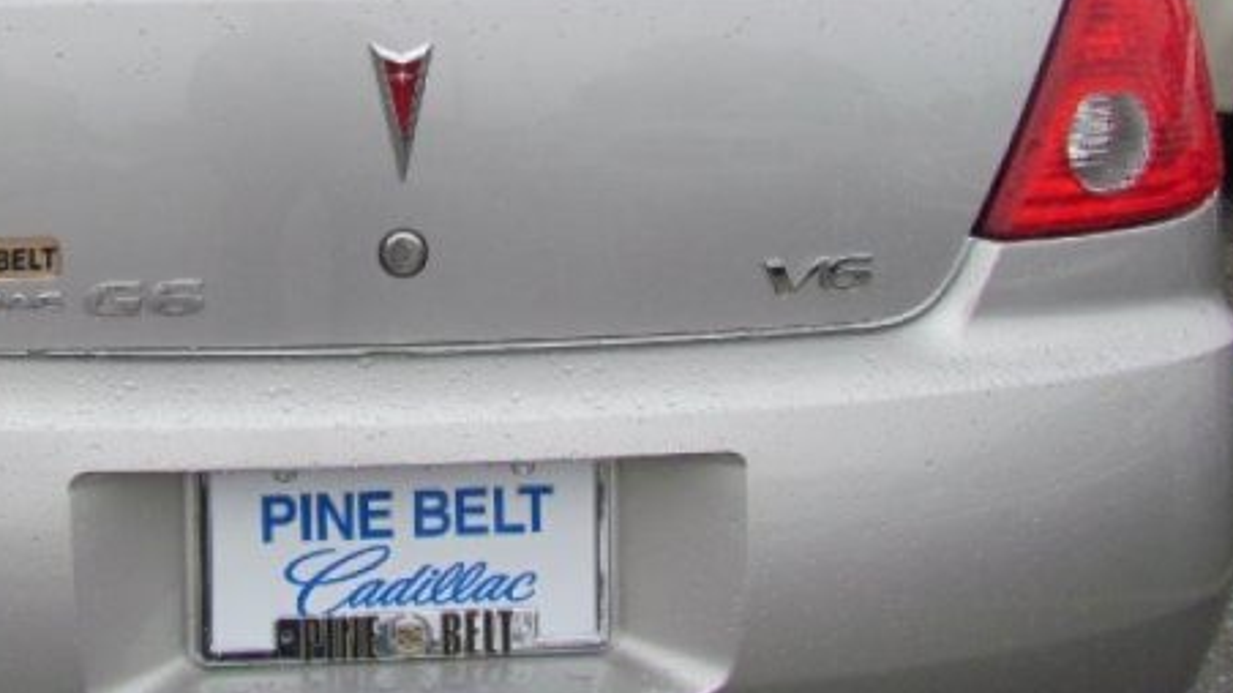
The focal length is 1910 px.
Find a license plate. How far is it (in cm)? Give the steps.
Position in the image: (402, 560)
Opposite edges: (205, 571), (604, 555)
Size in the image = √((604 - 205)² + (571 - 555)²) = 399 px
Real size ≈ 31.9 cm
Depth = focal length · real size / size in the image = 1910 · 31.9 / 399 = 152.7 cm
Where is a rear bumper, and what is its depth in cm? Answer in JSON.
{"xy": [58, 552], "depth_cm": 146.9}
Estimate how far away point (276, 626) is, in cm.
152.7
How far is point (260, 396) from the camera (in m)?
1.511
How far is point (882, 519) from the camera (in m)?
1.510
